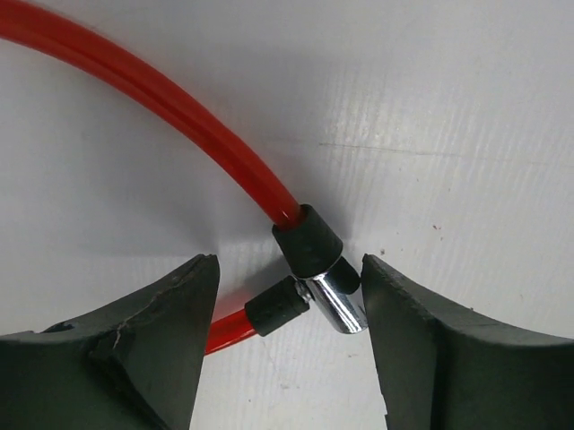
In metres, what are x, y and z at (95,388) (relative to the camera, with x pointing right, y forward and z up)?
(-0.033, 0.060, -0.029)

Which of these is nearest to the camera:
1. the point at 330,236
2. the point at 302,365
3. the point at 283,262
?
the point at 330,236

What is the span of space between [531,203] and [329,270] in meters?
0.107

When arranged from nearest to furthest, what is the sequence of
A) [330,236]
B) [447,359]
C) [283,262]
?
[447,359]
[330,236]
[283,262]

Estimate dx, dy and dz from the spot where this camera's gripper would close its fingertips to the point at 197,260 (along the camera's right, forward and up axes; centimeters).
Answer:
(-3.4, -1.8, 0.2)

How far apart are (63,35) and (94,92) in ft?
0.062

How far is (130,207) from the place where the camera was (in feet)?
0.469

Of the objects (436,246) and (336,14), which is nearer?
(336,14)

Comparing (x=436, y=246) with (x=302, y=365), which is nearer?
(x=436, y=246)

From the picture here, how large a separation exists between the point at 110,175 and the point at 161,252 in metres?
0.039

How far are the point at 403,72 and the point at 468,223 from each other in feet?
0.259

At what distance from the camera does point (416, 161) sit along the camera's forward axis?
14.9cm

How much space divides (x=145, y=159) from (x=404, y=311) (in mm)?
107

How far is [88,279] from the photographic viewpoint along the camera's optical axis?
15.4cm

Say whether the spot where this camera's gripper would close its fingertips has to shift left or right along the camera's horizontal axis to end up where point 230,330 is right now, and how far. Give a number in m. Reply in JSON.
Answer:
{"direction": "left", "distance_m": 0.026}

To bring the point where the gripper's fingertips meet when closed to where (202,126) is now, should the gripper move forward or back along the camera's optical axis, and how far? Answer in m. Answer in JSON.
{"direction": "back", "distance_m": 0.027}

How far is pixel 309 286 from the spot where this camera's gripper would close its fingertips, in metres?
0.014

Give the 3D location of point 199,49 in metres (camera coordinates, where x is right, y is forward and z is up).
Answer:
(-0.031, 0.122, 0.059)

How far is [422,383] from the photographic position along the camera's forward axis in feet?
0.258

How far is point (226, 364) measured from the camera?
18.6 centimetres

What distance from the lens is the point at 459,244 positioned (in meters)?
0.171

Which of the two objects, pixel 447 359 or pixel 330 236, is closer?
pixel 447 359

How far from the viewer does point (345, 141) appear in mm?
142

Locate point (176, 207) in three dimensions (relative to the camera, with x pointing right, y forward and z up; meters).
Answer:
(-0.046, 0.145, 0.005)

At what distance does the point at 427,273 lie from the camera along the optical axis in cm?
17.6

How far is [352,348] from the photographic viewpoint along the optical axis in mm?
192

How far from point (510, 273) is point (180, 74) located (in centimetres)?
18.4
